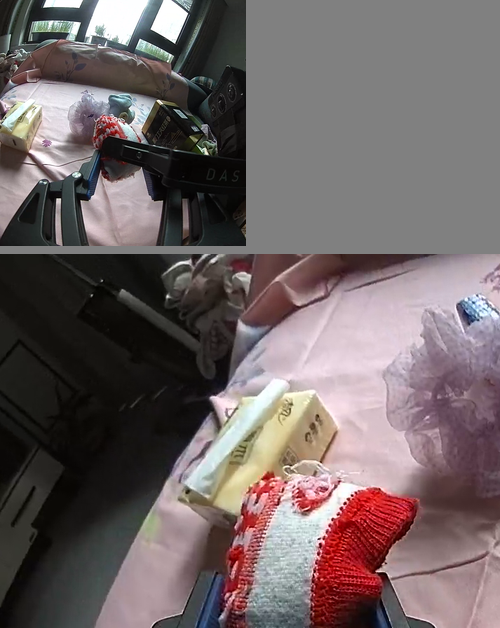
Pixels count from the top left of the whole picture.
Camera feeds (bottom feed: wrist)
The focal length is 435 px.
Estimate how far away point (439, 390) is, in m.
0.252
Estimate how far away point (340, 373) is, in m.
0.425
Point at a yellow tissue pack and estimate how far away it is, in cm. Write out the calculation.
Location: (262, 442)
Edge pixels: (180, 498), (322, 401)
Apparent size = √((322 − 180)² + (498 − 401)²) = 172 px
Actual size ≈ 14.4 cm
Depth = focal length × actual size ÷ apparent size = 435 × 14.4 ÷ 172 = 36.4 cm
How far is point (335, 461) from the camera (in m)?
0.357
